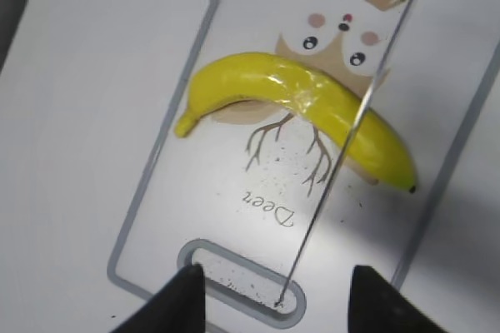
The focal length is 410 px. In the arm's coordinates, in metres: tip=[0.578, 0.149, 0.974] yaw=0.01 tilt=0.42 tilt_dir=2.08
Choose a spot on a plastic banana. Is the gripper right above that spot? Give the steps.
Plastic banana: pixel (304, 100)
Spot straight below the gripper: (327, 233)
Offset right in the picture ≈ -0.014 m
Offset up in the picture ≈ 0.094 m
Picture right, in the arm's axes = (cos(yaw), sin(yaw)) = (cos(0.01), sin(0.01)) = (1.000, 0.010)
Picture up, in the arm's axes = (-sin(yaw), cos(yaw)) = (-0.010, 1.000)
Move = offset right × picture right + offset up × picture up = -0.014 × (1.000, 0.010) + 0.094 × (-0.010, 1.000) = (-0.015, 0.094) m
Target = tip + move = (0.578, 0.149) + (-0.015, 0.094) = (0.563, 0.243) m
Distance to move = √((-0.015)² + 0.094²) = 0.095 m
Lined up (within 0.02 m)? 0.095 ≥ 0.02, so no
